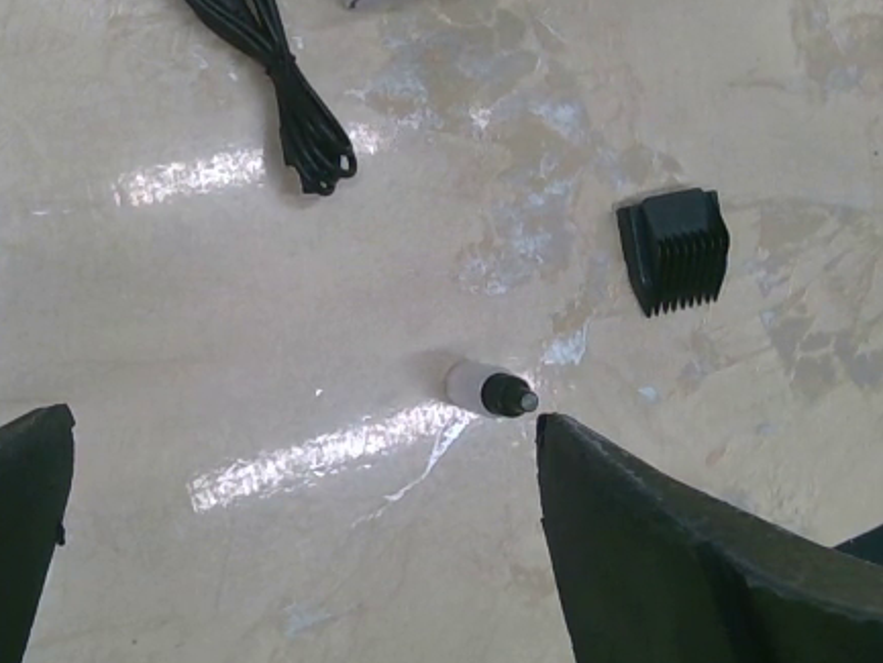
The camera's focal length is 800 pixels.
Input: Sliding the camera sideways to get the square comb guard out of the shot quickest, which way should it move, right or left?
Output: Left
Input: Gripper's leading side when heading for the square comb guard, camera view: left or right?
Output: Right
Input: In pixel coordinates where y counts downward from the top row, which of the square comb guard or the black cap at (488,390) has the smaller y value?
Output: The square comb guard
